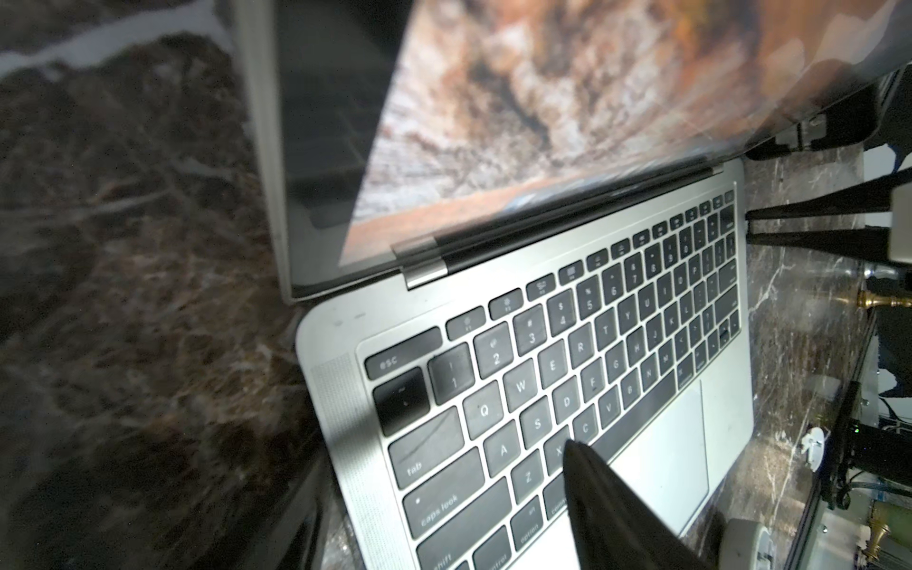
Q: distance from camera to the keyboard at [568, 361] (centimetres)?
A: around 14.3 centimeters
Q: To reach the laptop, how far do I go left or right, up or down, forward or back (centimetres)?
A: 0.8 centimeters right; 4.0 centimeters up; 4.3 centimeters forward
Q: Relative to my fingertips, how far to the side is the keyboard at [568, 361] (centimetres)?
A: 5.4 centimeters right
